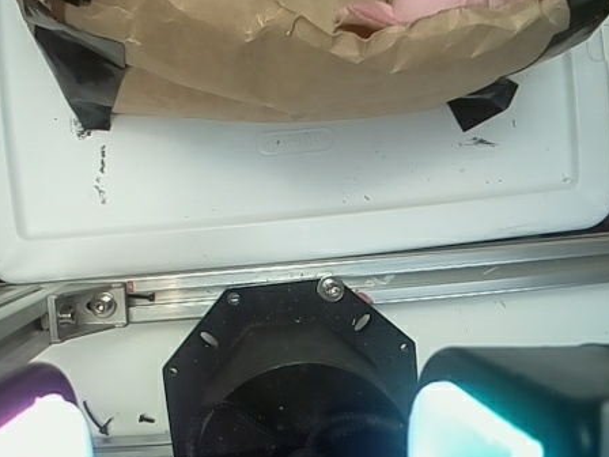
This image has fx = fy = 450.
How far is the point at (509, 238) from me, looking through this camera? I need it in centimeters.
Estimated at 30.8 centimeters.
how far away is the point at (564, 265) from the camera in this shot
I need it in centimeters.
About 31.6 centimeters.
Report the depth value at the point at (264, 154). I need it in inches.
About 11.1 inches.
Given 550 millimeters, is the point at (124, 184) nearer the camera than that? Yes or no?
yes
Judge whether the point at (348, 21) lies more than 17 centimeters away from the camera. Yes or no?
yes
